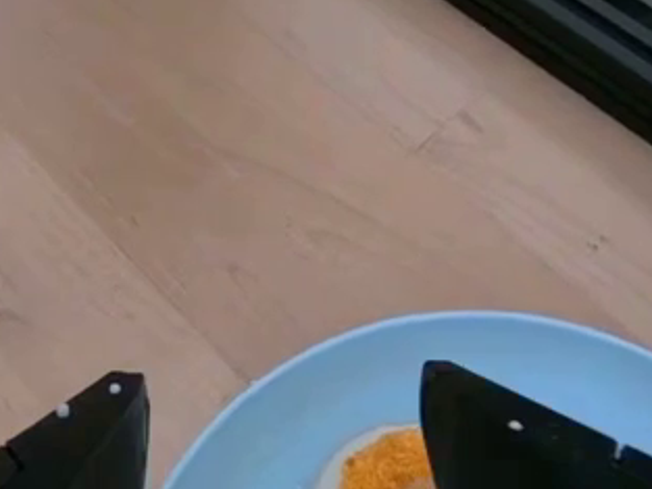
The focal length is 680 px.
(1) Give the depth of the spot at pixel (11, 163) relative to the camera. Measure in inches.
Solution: 8 inches or so.
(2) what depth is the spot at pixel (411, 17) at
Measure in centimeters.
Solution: Close to 26 centimeters.
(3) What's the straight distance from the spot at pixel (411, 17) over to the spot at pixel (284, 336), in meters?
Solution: I'd say 0.14 meters.
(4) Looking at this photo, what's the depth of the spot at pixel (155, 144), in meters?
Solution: Maybe 0.22 meters.
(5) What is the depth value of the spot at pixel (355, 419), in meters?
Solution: The depth is 0.18 meters.
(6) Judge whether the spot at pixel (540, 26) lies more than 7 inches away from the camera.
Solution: yes
